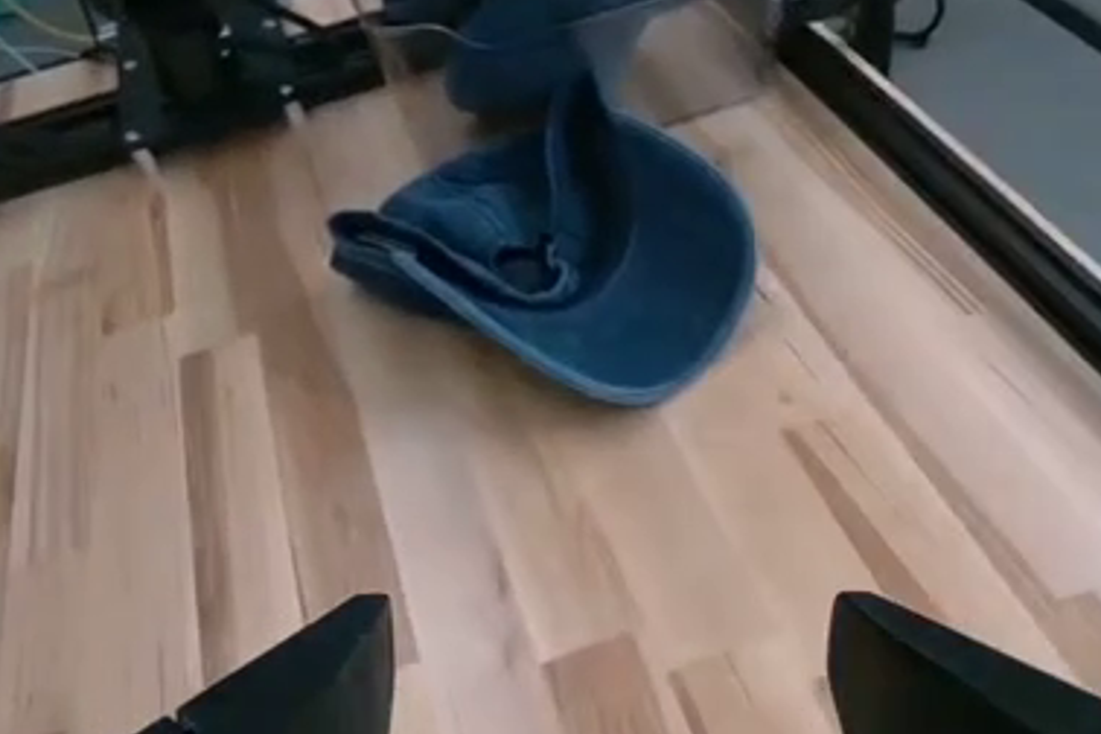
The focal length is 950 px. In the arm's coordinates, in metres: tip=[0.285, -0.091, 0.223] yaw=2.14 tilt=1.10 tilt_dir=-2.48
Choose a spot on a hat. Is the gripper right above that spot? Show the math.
Hat: pixel (569, 243)
Where the gripper would land: below the picture
Offset right in the picture ~ -0.031 m
Offset up in the picture ~ 0.363 m
Picture right, in the arm's axes = (cos(yaw), sin(yaw)) = (cos(2.14), sin(2.14)) = (-0.539, 0.842)
Picture up, in the arm's axes = (-sin(yaw), cos(yaw)) = (-0.842, -0.539)
Move = offset right * picture right + offset up * picture up = -0.031 * (-0.539, 0.842) + 0.363 * (-0.842, -0.539) = (-0.289, -0.222) m
Target = tip + move = (0.285, -0.091) + (-0.289, -0.222) = (-0.004, -0.313) m
Distance to move = sqrt((-0.289)**2 + (-0.222)**2) = 0.364 m
Lined up (within 0.02 m)? 0.364 >= 0.02, so no
